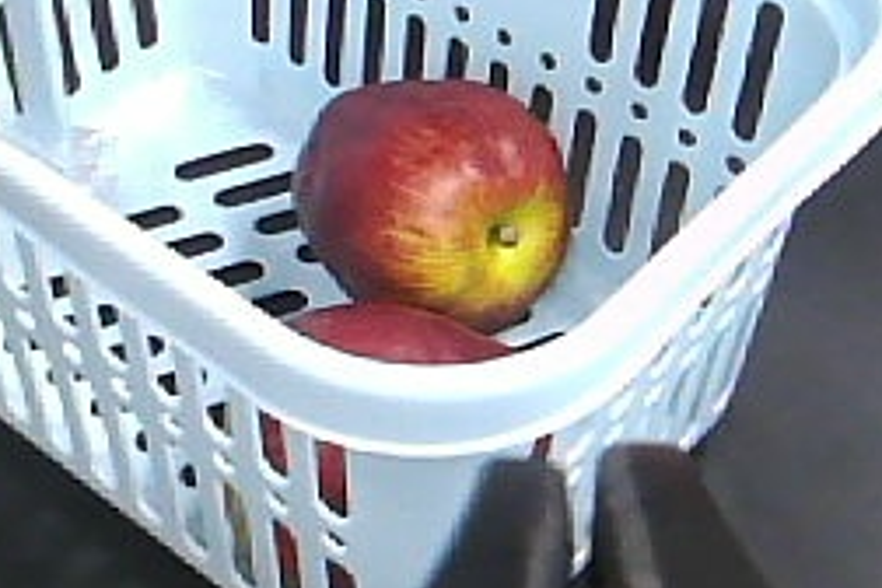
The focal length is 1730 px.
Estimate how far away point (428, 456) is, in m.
0.35
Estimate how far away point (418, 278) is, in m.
0.48
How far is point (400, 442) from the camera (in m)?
0.33
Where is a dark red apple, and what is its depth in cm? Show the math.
Location: (432, 183)
Edge pixels: (300, 161), (569, 226)
Size in pixels = √((569 - 300)² + (226 - 161)²) = 277 px
Actual size ≈ 8.0 cm
Distance from the camera = focal length × actual size / size in pixels = 1730 × 8.0 / 277 = 50.0 cm
